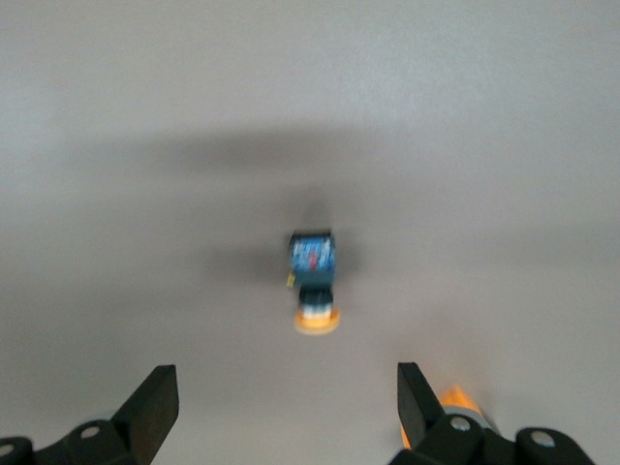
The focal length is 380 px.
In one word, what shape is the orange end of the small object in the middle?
Round
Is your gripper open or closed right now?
The gripper is open, with its two fingers spread wide apart.
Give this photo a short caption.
Small object before a gripper
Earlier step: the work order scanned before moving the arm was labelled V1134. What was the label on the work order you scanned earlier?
V1134
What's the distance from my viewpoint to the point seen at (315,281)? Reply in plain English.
Maybe 0.312 m.
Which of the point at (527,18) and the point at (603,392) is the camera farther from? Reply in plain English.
The point at (603,392) is more distant.
